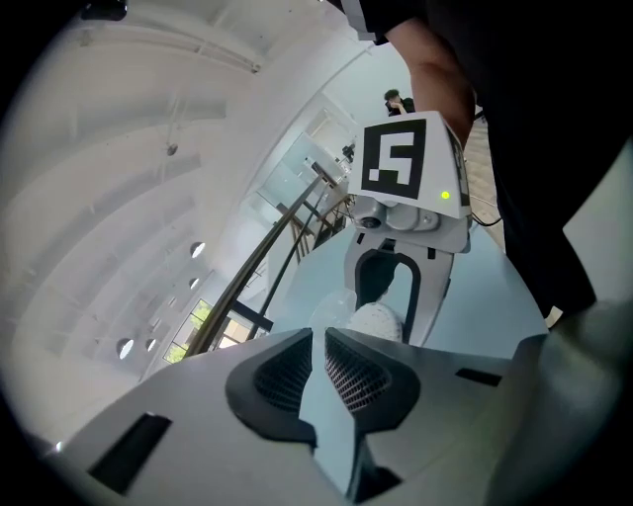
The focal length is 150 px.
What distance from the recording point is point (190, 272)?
15.554ft

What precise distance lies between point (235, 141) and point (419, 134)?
4.144 metres

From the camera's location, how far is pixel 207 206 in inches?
146.86

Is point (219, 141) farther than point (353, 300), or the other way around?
point (219, 141)

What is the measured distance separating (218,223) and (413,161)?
5179 mm

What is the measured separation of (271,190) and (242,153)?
6.852ft

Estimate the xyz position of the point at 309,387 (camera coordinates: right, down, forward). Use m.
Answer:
(-0.019, 0.334, 0.299)

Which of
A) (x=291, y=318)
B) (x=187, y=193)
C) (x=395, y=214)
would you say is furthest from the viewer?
(x=187, y=193)

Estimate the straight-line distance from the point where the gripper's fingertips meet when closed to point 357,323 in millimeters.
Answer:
43

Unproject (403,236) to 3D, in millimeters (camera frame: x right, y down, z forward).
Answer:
(80, -16, 127)

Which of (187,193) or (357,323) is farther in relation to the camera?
(187,193)

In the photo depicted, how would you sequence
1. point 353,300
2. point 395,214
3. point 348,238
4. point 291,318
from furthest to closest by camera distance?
point 348,238, point 291,318, point 353,300, point 395,214

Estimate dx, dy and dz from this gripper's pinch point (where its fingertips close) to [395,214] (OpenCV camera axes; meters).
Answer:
(0.061, -0.088, 0.011)

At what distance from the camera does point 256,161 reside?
3067 millimetres

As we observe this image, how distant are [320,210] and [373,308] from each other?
5.501ft

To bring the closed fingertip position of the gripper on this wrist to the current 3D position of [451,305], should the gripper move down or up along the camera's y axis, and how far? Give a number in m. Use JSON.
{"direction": "down", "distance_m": 0.037}

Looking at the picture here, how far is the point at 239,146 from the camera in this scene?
2.818m

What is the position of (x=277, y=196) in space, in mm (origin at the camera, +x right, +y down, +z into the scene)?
(-1413, -2099, 5116)

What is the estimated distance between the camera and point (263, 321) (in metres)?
0.771

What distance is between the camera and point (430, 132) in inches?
2.85

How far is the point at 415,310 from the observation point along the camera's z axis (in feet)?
0.391

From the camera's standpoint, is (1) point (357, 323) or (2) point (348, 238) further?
(2) point (348, 238)

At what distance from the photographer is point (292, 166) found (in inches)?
177.18

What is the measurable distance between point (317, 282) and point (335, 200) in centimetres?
114.7

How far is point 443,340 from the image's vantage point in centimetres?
17.7

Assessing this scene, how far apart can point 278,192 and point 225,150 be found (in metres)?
2.362

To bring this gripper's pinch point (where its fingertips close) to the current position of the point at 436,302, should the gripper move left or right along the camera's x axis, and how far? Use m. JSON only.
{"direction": "right", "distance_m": 0.099}
